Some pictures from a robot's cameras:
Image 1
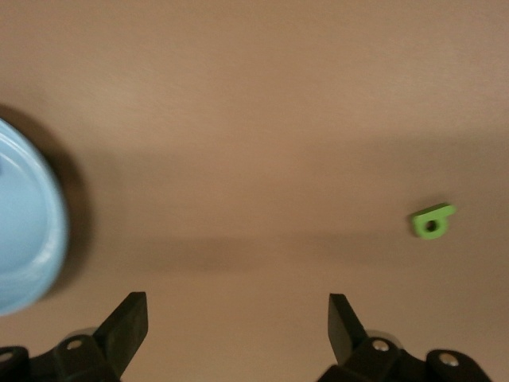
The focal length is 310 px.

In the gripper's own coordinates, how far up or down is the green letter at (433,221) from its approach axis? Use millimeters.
31mm up
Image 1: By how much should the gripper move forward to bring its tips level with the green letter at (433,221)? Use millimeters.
98mm
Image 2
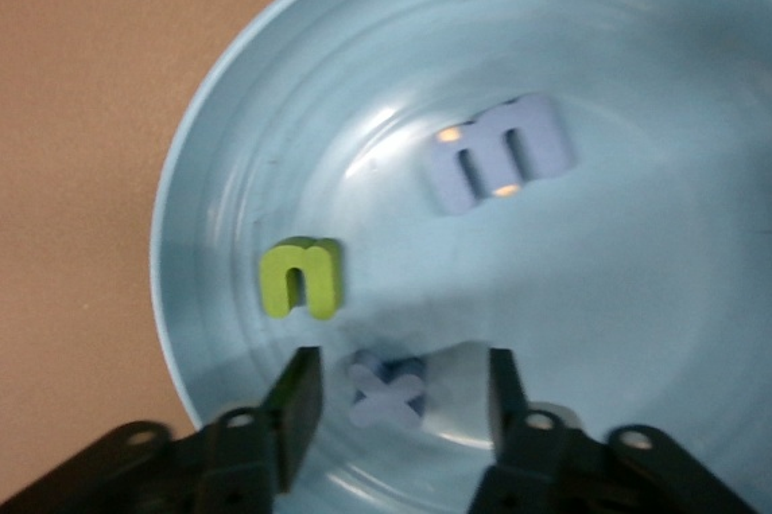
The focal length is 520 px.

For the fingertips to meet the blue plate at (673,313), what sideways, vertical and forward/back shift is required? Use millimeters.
82mm right, then 28mm up, then 5mm back
